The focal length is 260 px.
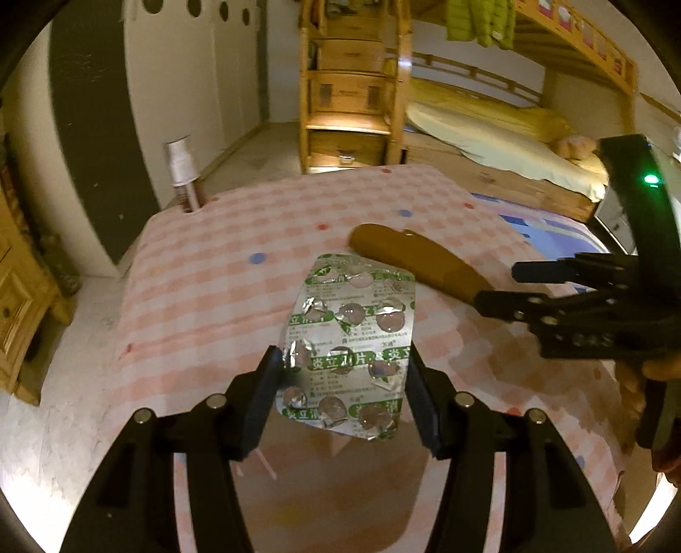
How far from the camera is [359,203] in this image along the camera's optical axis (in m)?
0.282

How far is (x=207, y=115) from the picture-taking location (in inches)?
45.60

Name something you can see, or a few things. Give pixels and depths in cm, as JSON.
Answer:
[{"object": "crinkly foil blister pack", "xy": [349, 340], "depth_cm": 11.3}, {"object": "checkered table", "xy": [213, 272], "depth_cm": 20.4}]

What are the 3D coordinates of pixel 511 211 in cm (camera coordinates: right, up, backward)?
(94.4, 42.1, -117.8)

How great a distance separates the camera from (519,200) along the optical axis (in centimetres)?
122.2

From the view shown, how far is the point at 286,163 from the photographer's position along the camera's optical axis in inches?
55.83

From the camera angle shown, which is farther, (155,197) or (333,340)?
(155,197)

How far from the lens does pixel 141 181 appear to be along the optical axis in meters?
0.783

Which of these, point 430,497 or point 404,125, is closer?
point 430,497

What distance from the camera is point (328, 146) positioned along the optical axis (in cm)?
127.0

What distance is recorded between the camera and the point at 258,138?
1.831 meters

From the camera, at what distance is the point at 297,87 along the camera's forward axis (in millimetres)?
1946

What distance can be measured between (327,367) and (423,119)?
4.109 feet

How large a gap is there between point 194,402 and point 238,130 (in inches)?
80.26

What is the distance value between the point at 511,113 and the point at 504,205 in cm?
141.8

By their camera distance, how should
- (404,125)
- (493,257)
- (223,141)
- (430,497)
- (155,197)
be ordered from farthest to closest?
(223,141)
(404,125)
(155,197)
(493,257)
(430,497)

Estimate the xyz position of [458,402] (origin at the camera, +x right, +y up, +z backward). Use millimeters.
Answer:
(38, -37, -73)

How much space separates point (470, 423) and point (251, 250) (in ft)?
0.696
